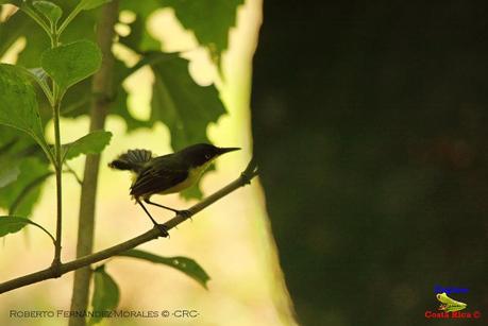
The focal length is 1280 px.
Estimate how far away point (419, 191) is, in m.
0.843
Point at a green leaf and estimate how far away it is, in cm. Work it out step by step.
Pixel: (183, 103)
Opposite edges: (162, 54), (201, 141)
Size in the image = √((201 − 162)² + (141 − 54)²) = 95 px
Physical size ≈ 8.5 cm
Distance = focal length × physical size ÷ size in the image = 1280 × 8.5 ÷ 95 = 114.5 cm
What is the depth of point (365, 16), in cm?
83.9
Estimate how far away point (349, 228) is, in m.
0.860
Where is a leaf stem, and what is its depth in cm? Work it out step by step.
Pixel: (57, 161)
Opposite edges: (53, 28), (60, 274)
Size in the image = √((60 − 53)² + (274 − 28)²) = 246 px
Physical size ≈ 15.9 cm
Distance = focal length × physical size ÷ size in the image = 1280 × 15.9 ÷ 246 = 82.7 cm
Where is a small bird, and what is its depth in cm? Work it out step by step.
Pixel: (166, 171)
Opposite edges: (132, 183), (239, 149)
Size in the image = √((239 − 132)² + (183 − 149)²) = 112 px
Physical size ≈ 8.2 cm
Distance = focal length × physical size ÷ size in the image = 1280 × 8.2 ÷ 112 = 93.7 cm
